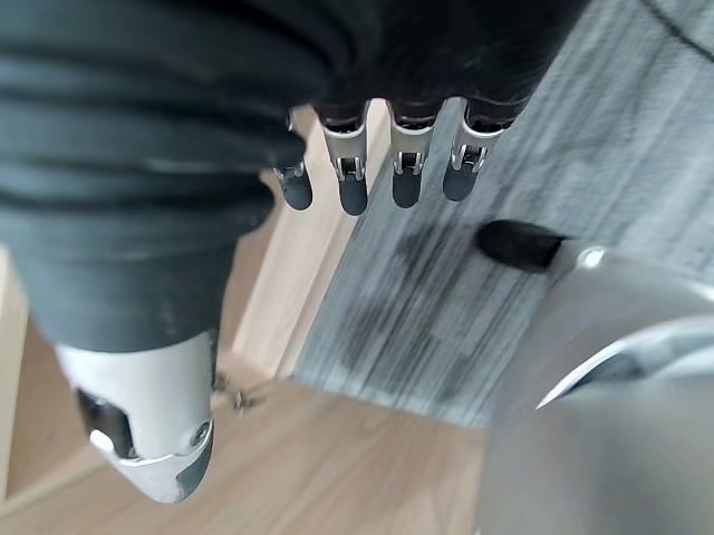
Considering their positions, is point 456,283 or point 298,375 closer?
point 456,283

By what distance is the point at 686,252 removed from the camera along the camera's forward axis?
474 mm

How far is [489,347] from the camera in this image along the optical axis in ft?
1.908

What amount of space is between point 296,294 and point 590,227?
1.545ft

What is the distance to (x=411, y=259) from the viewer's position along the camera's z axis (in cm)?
61.3

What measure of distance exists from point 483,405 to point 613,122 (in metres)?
0.463

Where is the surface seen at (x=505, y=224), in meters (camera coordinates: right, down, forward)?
(0.253, -0.090, 0.540)

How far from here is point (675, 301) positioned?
16.8 centimetres

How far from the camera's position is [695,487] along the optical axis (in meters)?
0.150

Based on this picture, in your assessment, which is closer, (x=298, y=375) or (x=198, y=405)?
(x=198, y=405)

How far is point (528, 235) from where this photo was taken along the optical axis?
1.726 feet

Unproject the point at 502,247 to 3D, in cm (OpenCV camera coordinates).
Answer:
(24.9, -5.4, 54.2)

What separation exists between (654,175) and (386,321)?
0.437 metres

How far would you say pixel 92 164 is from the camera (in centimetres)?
4.0

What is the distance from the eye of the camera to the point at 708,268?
466 mm

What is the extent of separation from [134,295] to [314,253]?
0.570 meters

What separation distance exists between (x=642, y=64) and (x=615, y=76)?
0.033 metres

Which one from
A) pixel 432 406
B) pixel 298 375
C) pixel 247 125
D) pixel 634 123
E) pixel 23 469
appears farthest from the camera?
pixel 298 375

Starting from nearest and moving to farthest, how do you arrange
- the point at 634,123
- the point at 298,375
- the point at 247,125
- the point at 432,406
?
the point at 247,125, the point at 634,123, the point at 432,406, the point at 298,375

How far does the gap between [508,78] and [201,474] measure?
0.105m

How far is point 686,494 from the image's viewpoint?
150 mm

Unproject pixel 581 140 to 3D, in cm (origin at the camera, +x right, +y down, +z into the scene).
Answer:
(34.4, -20.3, 50.4)

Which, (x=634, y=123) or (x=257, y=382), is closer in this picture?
(x=634, y=123)
